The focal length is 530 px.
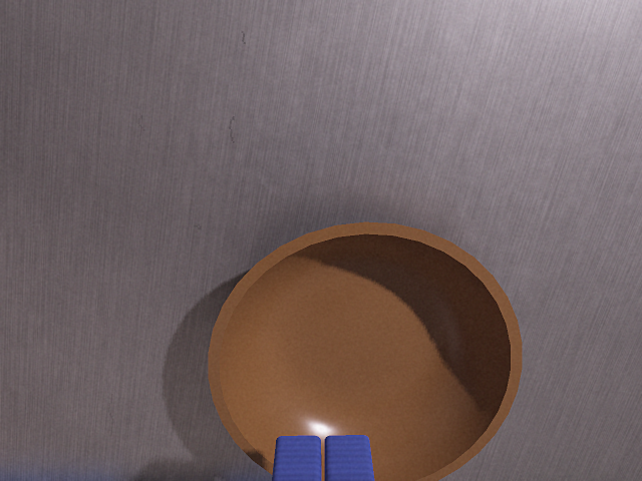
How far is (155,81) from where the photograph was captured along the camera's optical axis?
13.6cm

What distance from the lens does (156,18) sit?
0.132m

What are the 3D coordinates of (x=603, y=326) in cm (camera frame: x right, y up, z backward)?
(8.6, -2.6, -16.0)

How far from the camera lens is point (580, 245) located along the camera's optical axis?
0.152 m

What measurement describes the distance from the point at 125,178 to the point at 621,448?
0.177 m

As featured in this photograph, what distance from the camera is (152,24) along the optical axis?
0.132m

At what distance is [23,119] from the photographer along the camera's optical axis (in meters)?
0.139

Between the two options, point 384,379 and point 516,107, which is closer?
point 516,107

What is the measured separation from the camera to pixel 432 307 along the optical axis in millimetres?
152

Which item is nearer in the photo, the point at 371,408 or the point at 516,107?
the point at 516,107

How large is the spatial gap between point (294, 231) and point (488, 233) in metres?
0.055

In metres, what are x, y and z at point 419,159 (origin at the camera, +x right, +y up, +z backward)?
(0.027, 0.022, -0.144)

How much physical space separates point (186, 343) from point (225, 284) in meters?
0.023

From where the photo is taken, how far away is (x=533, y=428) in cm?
17.1

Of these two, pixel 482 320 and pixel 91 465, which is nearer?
pixel 482 320

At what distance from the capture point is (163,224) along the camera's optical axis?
0.148 meters

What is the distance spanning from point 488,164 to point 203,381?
10.6 centimetres
